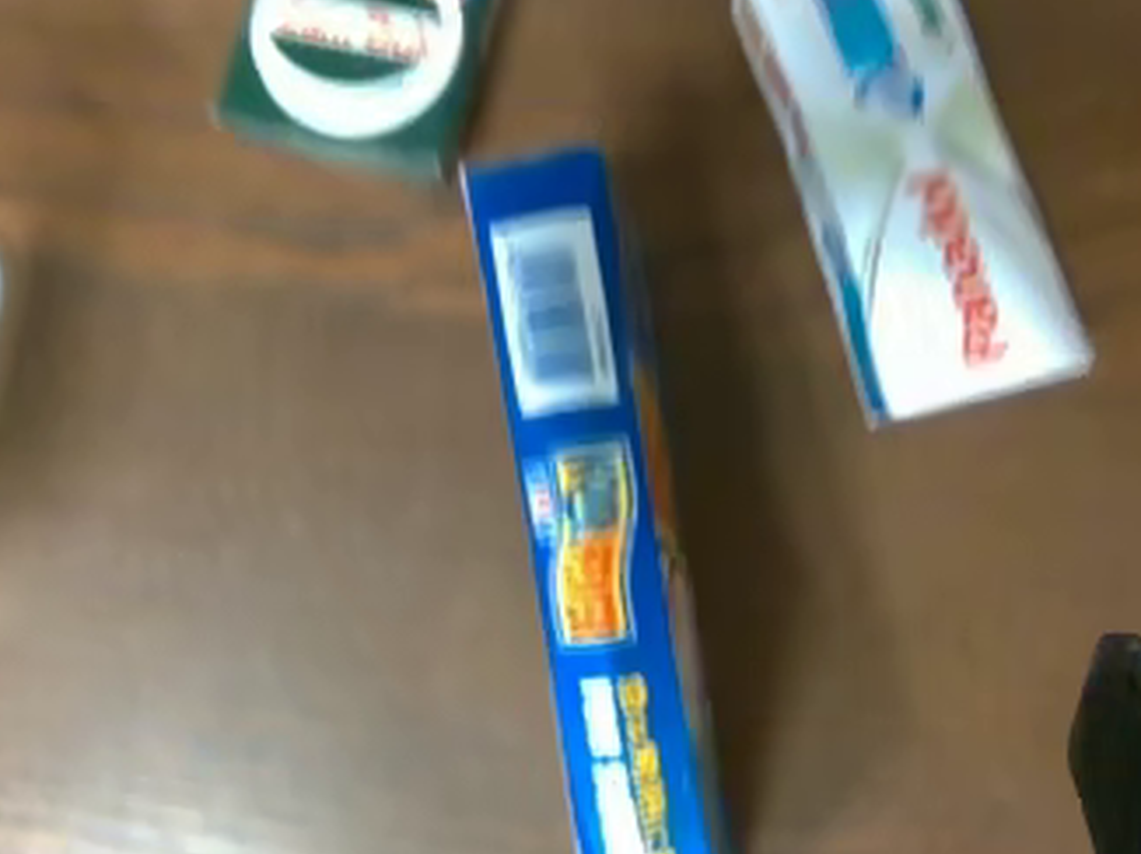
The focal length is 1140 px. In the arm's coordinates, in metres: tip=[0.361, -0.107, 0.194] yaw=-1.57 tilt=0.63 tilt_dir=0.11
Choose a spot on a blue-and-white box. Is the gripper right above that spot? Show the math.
Blue-and-white box: at (593, 519)
Where the gripper would land: (559, 623)
Error right in the image ≈ 0.006 m
Error up in the image ≈ 0.018 m
Image right, in the arm's axes = (cos(yaw), sin(yaw)) = (cos(-1.57), sin(-1.57)) = (0.001, -1.000)
Image up, in the arm's axes = (-sin(yaw), cos(yaw)) = (1.000, 0.001)
Move = error right * image right + error up * image up = 0.006 * (0.001, -1.000) + 0.018 * (1.000, 0.001) = (0.018, -0.006) m
Target = tip + move = (0.361, -0.107) + (0.018, -0.006) = (0.379, -0.113) m
Length of the move = sqrt(0.018^2 + (-0.006)^2) = 0.019 m
Lined up (within 0.02 m)? 0.019 < 0.02, so yes
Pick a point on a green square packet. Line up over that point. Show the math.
Green square packet: at (355, 29)
Where the gripper would land: (559, 623)
Error right in the image ≈ -0.058 m
Error up in the image ≈ 0.147 m
Image right, in the arm's axes = (cos(yaw), sin(yaw)) = (cos(-1.57), sin(-1.57)) = (0.001, -1.000)
Image up, in the arm's axes = (-sin(yaw), cos(yaw)) = (1.000, 0.001)
Move = error right * image right + error up * image up = -0.058 * (0.001, -1.000) + 0.147 * (1.000, 0.001) = (0.147, 0.058) m
Target = tip + move = (0.361, -0.107) + (0.147, 0.058) = (0.508, -0.049) m
Length of the move = sqrt(0.147^2 + 0.058^2) = 0.158 m
Lined up before moving (within 0.02 m)? 0.158 >= 0.02, so no
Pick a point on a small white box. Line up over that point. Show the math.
Small white box: at (915, 173)
Where the gripper would land: (559, 623)
Error right in the image ≈ 0.083 m
Error up in the image ≈ 0.102 m
Image right, in the arm's axes = (cos(yaw), sin(yaw)) = (cos(-1.57), sin(-1.57)) = (0.001, -1.000)
Image up, in the arm's axes = (-sin(yaw), cos(yaw)) = (1.000, 0.001)
Move = error right * image right + error up * image up = 0.083 * (0.001, -1.000) + 0.102 * (1.000, 0.001) = (0.102, -0.083) m
Target = tip + move = (0.361, -0.107) + (0.102, -0.083) = (0.463, -0.190) m
Length of the move = sqrt(0.102^2 + (-0.083)^2) = 0.132 m
Lined up before moving (within 0.02 m)? 0.132 >= 0.02, so no
